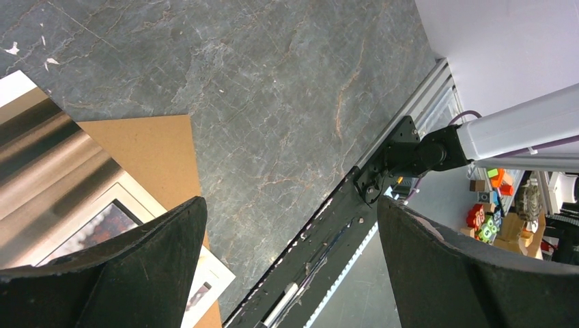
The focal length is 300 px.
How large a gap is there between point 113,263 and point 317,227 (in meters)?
0.40

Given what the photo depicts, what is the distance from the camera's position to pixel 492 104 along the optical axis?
67.8 cm

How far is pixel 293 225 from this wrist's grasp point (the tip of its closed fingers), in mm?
290

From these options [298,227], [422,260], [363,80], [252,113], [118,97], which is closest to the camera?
[422,260]

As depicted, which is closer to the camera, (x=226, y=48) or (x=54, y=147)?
(x=54, y=147)

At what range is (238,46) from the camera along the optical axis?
36.6 cm

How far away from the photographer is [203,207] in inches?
5.57

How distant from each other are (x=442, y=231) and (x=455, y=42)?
0.69 metres

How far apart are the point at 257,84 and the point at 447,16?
473 millimetres

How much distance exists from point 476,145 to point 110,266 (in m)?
0.46

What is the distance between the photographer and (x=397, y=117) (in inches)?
22.52

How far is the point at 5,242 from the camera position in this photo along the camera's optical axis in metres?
0.24

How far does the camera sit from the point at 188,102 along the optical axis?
33.3 centimetres

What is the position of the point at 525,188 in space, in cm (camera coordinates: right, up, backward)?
(108.2, -10.8, -136.5)

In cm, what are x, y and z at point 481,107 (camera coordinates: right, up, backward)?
(44.9, 13.8, -70.2)

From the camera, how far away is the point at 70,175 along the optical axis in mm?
268

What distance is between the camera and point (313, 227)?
0.45 metres

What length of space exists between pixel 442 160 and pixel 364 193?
0.13 m

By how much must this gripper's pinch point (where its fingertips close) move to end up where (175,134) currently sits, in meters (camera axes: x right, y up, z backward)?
(-0.128, 0.052, -0.172)

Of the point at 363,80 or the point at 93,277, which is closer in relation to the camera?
the point at 93,277

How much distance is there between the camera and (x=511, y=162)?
0.72m

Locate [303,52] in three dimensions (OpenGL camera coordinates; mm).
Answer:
(13, 164, -427)

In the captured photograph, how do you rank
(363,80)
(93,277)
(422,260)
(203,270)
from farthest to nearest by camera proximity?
1. (363,80)
2. (203,270)
3. (422,260)
4. (93,277)

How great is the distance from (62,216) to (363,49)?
475 millimetres

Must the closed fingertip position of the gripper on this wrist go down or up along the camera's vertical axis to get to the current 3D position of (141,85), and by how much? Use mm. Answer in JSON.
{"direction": "up", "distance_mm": 100}

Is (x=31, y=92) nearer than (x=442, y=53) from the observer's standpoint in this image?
Yes

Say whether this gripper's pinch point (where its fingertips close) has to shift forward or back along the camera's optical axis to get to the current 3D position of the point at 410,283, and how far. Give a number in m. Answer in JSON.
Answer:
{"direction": "back", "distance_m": 0.044}
